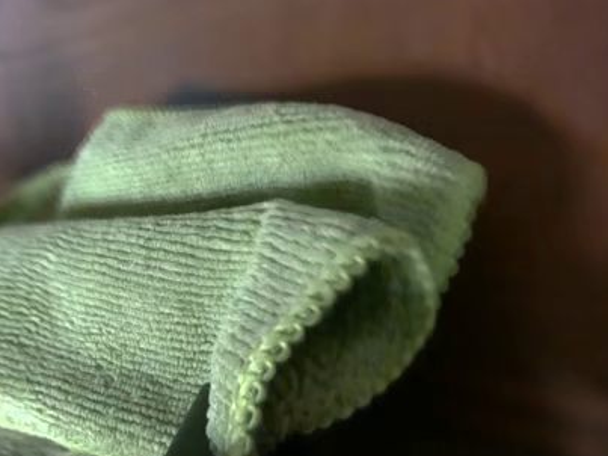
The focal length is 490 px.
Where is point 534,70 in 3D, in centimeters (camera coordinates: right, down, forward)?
(4.0, -2.8, 9.4)

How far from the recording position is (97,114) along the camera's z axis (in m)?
0.195

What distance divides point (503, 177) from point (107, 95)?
157 millimetres

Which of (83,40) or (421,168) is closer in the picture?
(421,168)

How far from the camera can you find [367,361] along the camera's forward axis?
0.298 feet

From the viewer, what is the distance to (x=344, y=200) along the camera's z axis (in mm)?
104

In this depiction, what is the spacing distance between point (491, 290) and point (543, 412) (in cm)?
2.1

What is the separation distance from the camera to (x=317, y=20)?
12.7 centimetres

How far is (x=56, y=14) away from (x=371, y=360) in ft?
0.805

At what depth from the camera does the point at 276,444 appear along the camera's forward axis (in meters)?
0.067

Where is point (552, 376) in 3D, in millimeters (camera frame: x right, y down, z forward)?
(39, 24, 84)

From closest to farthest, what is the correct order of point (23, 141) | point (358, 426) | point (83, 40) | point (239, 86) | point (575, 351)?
1. point (575, 351)
2. point (358, 426)
3. point (239, 86)
4. point (83, 40)
5. point (23, 141)

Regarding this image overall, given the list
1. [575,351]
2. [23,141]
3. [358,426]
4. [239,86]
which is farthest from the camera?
[23,141]

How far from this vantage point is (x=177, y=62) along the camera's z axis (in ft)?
0.538

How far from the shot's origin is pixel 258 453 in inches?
2.51

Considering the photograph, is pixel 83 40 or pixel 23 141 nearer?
pixel 83 40

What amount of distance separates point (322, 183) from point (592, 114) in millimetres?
49

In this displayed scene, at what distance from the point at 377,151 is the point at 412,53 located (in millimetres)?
25

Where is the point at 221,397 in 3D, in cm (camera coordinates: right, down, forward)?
(-1.3, 2.6, 7.4)

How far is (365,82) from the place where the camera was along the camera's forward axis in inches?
4.54

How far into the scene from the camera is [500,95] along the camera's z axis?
96 millimetres

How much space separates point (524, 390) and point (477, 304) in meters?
0.016

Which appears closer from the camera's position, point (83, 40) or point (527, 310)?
point (527, 310)
